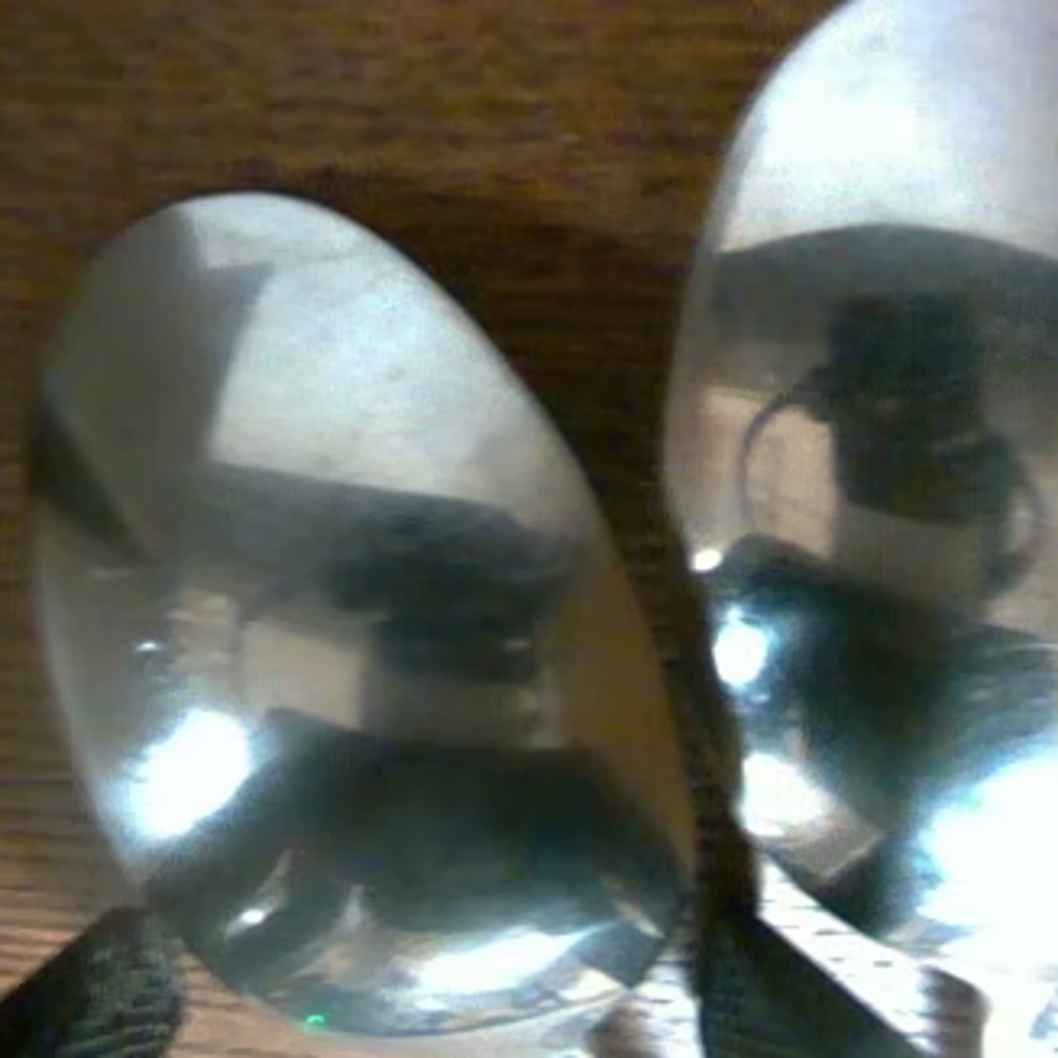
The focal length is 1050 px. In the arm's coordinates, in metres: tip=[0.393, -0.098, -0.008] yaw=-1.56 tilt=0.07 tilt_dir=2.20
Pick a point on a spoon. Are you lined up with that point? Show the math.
Spoon: pixel (1020, 480)
Where the gripper would land: (421, 963)
Error right in the image ≈ 0.037 m
Error up in the image ≈ 0.051 m
Image right, in the arm's axes = (cos(yaw), sin(yaw)) = (cos(-1.56), sin(-1.56)) = (0.011, -1.000)
Image up, in the arm's axes = (-sin(yaw), cos(yaw)) = (1.000, 0.011)
Move = error right * image right + error up * image up = 0.037 * (0.011, -1.000) + 0.051 * (1.000, 0.011) = (0.051, -0.036) m
New position = tip + move = (0.393, -0.098) + (0.051, -0.036) = (0.444, -0.134) m
Length of the move = sqrt(0.051^2 + (-0.036)^2) = 0.062 m
Lined up (within 0.02 m)? 0.062 >= 0.02, so no
